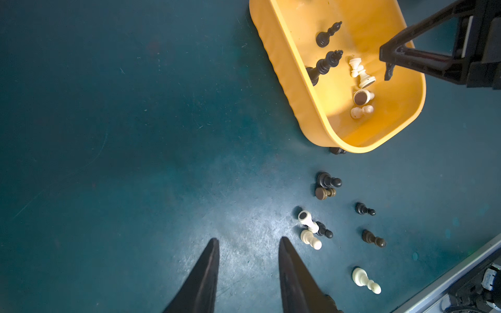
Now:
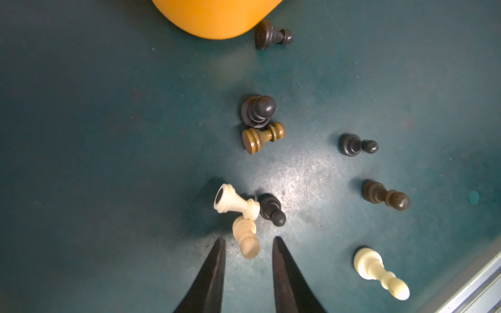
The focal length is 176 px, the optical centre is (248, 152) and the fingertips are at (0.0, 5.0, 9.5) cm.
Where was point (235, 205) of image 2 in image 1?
[308, 222]
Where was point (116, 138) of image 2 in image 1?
[264, 174]
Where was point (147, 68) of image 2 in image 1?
[284, 147]
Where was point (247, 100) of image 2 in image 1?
[323, 174]
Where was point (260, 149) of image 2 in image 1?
[325, 198]
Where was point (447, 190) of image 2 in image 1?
[402, 248]
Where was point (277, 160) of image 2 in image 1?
[327, 206]
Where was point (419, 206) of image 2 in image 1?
[388, 252]
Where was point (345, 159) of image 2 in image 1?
[356, 215]
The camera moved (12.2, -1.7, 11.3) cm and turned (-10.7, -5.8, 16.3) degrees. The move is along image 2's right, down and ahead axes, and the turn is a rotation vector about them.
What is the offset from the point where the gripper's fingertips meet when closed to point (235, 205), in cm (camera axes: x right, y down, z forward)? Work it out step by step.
Same point in image 1: (308, 222)
Lens distortion: small
With the camera's turn undone = (308, 222) rotated by (10.7, 5.8, -16.3) degrees = (338, 167)
Parallax in x = 338 − 235 = 103 px
Pixels from centre = 338 − 248 = 90 px
Depth = (focal length × move right − pixels from centre × move ahead) / parallax = (176 × 12.2 − 90 × 11.3) / 103 = (2147.2 − 1017) / 103 = 1130.2 / 103 = 11.0 cm
Right of the camera ≈ -0.8 cm
Down from the camera ≈ 3.1 cm
Offset = (right, down, depth) − fingertips = (-0.8, 3.1, 11.0) − (0.0, 5.0, 9.5) = (-0.8, -1.9, 1.5) cm
Between the fingers? no
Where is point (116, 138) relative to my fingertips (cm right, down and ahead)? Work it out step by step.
Same point in image 1: (264, 174)
Lens distortion: small
With the camera's turn undone = (264, 174) rotated by (10.7, 5.8, -16.3) degrees = (283, 134)
Parallax in x = 283 − 116 = 167 px
Pixels from centre = 283 − 248 = 35 px
Depth = (focal length × move right − pixels from centre × move ahead) / parallax = (176 × 12.2 − 35 × 11.3) / 167 = (2147.2 − 395.5) / 167 = 1751.7 / 167 = 10.5 cm
Right of the camera = (x − centre x) × depth / focal length = (116 − 248) × 10.5 / 176 = -7.9 cm
Down from the camera = (y − centre y) × depth / focal length = (138 − 152) × 10.5 / 176 = -0.8 cm
Offset = (right, down, depth) − fingertips = (-7.9, -0.8, 10.5) − (0.0, 5.0, 9.5) = (-7.9, -5.8, 1.0) cm
Between the fingers? no
